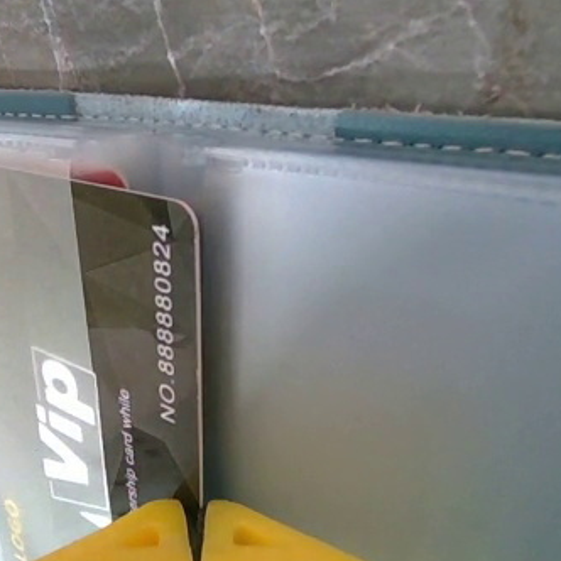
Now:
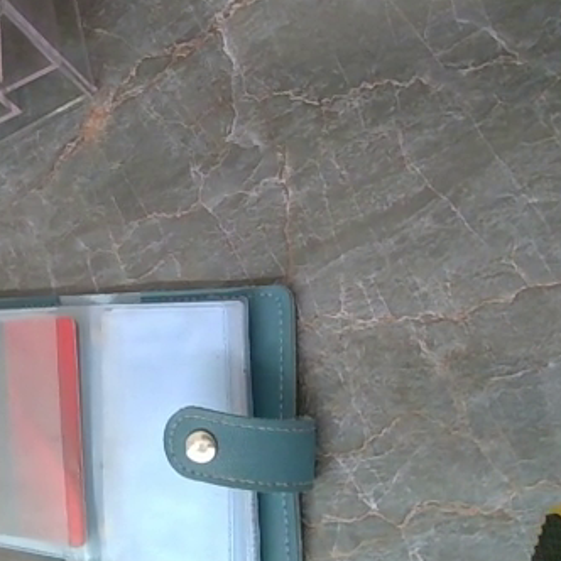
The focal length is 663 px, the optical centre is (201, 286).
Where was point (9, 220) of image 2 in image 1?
out of view
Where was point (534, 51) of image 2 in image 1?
out of view
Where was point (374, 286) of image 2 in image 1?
out of view
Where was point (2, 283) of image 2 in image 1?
out of view
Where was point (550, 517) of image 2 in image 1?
on the gripper
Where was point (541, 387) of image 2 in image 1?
out of view
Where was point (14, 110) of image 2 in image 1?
out of view
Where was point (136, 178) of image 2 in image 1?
out of view
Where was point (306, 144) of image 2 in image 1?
out of view
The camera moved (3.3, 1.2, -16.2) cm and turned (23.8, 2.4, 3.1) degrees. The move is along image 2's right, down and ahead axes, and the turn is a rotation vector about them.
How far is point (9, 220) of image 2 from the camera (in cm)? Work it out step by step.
Match in image 1: out of view, so can't triangulate
Depth: about 28.2 cm
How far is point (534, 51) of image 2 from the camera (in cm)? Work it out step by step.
Match in image 1: out of view, so can't triangulate
Depth: about 17.4 cm
